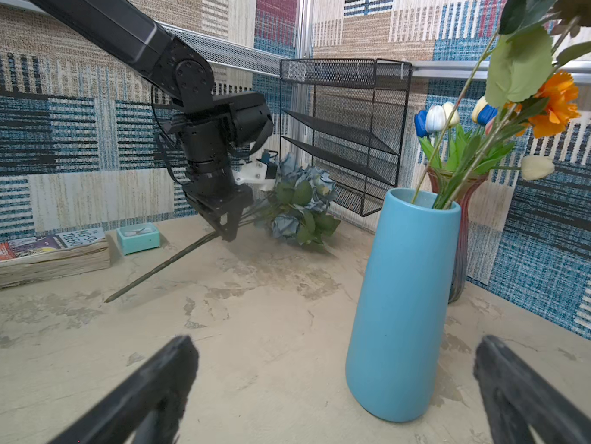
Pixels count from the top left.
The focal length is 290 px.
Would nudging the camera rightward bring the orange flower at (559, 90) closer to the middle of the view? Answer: Yes
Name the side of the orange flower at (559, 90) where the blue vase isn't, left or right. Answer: Right
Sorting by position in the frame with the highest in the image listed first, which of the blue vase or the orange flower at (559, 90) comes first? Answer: The orange flower
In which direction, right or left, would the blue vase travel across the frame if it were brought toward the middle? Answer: Left
